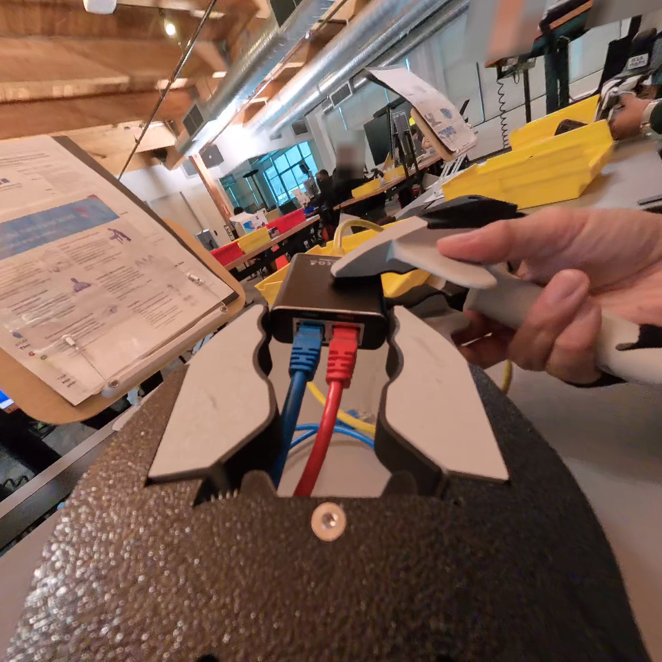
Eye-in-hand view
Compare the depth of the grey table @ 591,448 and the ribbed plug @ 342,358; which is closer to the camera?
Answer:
Should be the ribbed plug.
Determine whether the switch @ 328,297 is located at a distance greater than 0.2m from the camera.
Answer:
No.
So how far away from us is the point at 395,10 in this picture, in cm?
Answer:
Depth: 444.3cm.
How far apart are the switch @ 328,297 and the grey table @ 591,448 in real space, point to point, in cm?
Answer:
roughly 20.1cm
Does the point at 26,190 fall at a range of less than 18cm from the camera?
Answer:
No.
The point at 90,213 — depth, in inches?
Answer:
The point at 90,213 sits about 18.0in away.
